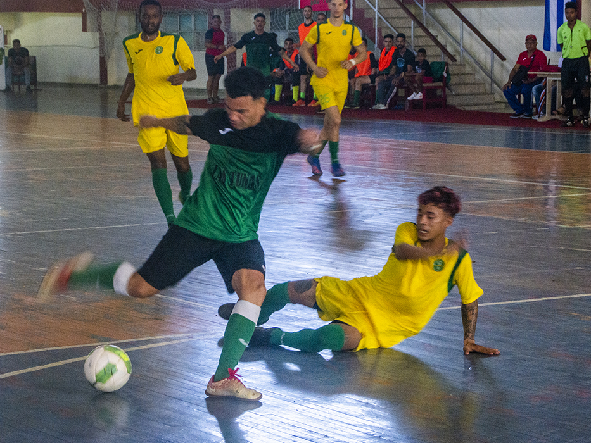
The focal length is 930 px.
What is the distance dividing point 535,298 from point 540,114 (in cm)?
1597

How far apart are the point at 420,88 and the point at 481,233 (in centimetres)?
1627

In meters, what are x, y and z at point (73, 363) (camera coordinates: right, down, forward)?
(-1.13, 0.72, 4.74)

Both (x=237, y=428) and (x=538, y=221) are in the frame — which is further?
(x=538, y=221)

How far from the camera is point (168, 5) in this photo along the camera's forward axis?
35.5m

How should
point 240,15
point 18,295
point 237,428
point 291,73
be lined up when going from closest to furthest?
1. point 237,428
2. point 18,295
3. point 291,73
4. point 240,15

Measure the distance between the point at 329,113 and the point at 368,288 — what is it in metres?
7.22

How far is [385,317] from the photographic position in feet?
16.5

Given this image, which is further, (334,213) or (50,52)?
(50,52)

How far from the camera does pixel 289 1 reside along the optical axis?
31.1m

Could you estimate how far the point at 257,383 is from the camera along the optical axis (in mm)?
4500

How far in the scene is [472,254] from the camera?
24.5 ft

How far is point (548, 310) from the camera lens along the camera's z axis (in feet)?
19.0

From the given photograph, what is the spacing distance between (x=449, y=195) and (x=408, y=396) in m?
1.10

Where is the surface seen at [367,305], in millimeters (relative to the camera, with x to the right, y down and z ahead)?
(387, 450, 5000)

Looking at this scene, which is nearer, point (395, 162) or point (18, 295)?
point (18, 295)

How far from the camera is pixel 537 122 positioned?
20.6m

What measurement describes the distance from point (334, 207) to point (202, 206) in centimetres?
516

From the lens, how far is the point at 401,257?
4856 millimetres

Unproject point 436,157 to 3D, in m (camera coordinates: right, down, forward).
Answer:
(2.16, -0.97, 14.27)

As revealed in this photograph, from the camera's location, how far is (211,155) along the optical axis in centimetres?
469

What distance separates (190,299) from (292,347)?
1.25m

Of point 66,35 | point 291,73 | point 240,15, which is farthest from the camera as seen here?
point 66,35
